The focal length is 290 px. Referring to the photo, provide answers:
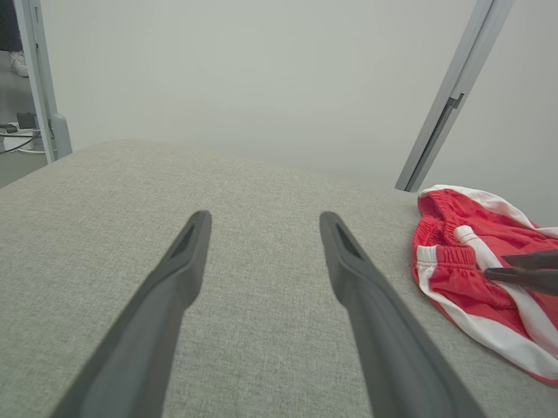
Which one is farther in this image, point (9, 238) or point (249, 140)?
point (249, 140)

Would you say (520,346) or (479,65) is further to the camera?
(479,65)

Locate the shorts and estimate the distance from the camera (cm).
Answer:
[461, 273], 24.5 cm

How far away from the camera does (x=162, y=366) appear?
64 mm

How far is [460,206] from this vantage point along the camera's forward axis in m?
0.354

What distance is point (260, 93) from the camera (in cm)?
68.9

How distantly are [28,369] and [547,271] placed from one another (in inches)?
14.23

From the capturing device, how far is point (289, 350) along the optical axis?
0.650 ft

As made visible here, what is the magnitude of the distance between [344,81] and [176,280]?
0.680m

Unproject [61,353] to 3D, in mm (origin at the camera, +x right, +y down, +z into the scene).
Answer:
(-134, 89, 171)

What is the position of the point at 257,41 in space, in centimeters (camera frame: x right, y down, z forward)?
(-4.8, -38.1, 63.1)

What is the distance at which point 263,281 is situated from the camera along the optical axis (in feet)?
0.790

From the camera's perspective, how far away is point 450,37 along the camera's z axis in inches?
22.71

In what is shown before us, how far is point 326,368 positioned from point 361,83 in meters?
0.623

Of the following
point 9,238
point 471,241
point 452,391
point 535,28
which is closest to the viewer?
point 452,391

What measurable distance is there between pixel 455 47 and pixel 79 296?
761mm

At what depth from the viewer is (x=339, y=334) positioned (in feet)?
0.703

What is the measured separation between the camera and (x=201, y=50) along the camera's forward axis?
2.158ft
